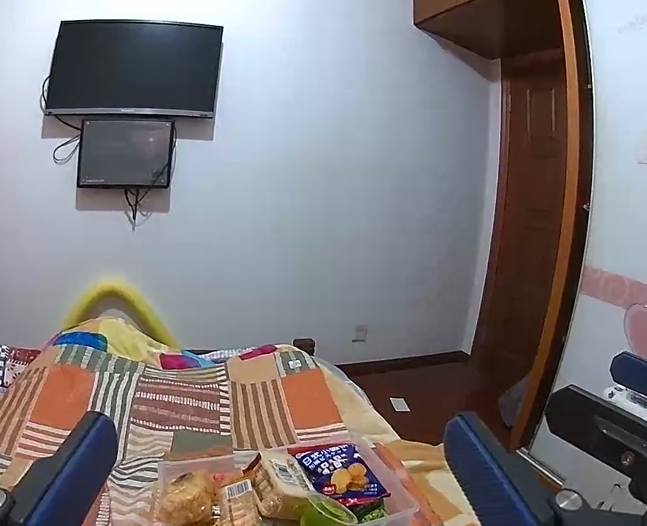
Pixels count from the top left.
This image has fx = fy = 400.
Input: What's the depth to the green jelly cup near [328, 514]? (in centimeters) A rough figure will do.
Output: It's roughly 32 cm from the lens.
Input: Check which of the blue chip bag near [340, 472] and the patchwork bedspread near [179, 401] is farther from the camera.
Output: the patchwork bedspread
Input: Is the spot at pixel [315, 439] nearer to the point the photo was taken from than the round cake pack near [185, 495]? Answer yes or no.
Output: no
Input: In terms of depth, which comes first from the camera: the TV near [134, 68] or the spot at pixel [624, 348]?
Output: Going with the spot at pixel [624, 348].
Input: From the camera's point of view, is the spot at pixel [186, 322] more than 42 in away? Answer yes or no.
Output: yes
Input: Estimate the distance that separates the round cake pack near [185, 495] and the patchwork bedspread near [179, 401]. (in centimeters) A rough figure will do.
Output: They're about 45 cm apart.
